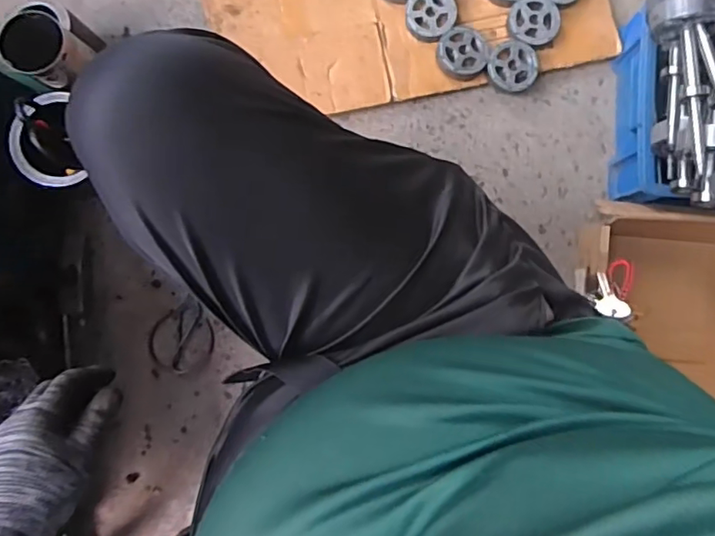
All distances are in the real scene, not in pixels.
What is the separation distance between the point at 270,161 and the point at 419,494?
212 mm

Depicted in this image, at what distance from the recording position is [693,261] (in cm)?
82.2

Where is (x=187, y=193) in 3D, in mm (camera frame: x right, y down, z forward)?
(-106, -48, 359)

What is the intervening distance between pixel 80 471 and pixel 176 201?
24.7 centimetres

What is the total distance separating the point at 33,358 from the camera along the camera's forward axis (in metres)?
0.840

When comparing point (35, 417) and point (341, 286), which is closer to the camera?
point (341, 286)

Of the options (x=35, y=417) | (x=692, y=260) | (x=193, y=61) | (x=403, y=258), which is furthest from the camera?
(x=692, y=260)

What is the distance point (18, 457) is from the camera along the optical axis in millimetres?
458

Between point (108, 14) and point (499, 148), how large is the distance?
0.662 meters

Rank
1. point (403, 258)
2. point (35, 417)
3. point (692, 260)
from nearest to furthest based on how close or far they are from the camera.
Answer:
point (403, 258), point (35, 417), point (692, 260)

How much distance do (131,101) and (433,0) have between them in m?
0.632

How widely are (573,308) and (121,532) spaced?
72.0 cm

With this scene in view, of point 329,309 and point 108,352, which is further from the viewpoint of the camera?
point 108,352

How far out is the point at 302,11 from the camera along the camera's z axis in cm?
86.1

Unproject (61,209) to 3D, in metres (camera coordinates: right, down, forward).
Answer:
(-0.425, -0.088, 0.841)

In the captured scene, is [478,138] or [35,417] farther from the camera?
[478,138]

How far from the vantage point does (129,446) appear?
0.876 meters

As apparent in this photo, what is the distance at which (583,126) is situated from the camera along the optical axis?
857 millimetres

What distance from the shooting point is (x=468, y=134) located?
2.833 ft

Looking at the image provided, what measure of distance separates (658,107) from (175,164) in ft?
2.056

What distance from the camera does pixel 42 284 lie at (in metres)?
0.840

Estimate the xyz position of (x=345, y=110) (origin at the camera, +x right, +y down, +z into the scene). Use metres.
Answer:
(-0.017, -0.246, 0.851)

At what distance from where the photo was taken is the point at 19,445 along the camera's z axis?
46.3 cm
